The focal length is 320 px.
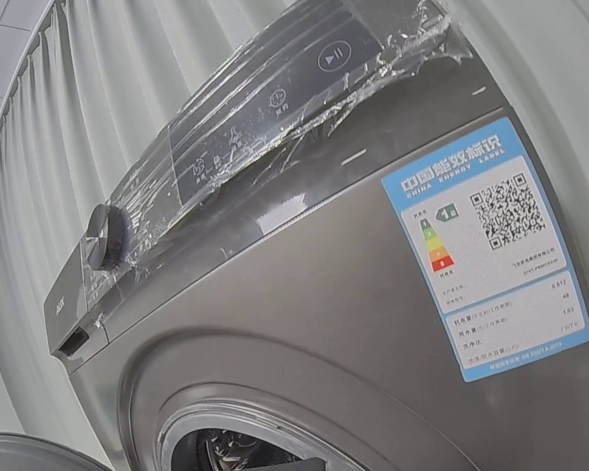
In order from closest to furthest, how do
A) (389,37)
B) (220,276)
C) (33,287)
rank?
(389,37)
(220,276)
(33,287)

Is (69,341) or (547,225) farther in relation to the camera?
(69,341)

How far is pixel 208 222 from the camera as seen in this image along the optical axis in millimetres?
204

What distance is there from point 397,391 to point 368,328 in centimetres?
4.0

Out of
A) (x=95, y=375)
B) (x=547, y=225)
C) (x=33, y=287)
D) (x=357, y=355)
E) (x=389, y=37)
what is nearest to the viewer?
(x=547, y=225)

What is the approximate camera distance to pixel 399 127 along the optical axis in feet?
0.481

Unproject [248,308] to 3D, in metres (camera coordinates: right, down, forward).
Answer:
(-0.030, 0.045, 0.196)

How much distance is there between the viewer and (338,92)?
0.150 m

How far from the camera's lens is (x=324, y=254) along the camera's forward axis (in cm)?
16.8

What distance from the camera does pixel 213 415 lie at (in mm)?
227

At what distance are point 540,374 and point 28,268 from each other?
7.732 ft

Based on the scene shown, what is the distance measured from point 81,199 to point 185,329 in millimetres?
1299

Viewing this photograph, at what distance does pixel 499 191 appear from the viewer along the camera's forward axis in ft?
0.413

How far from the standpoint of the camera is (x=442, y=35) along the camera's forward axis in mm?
125

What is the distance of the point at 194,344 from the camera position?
23.8cm

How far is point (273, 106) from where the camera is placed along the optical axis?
0.566 feet

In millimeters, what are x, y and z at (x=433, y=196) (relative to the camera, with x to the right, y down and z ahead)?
(64, -20, 140)

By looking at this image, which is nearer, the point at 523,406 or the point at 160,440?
the point at 523,406

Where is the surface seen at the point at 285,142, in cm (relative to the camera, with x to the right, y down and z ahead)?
(-0.5, -4.9, 16.6)

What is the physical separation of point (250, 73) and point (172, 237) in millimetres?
119

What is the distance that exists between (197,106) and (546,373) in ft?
0.855

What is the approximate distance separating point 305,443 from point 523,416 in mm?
141

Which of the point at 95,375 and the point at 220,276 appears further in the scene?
the point at 95,375
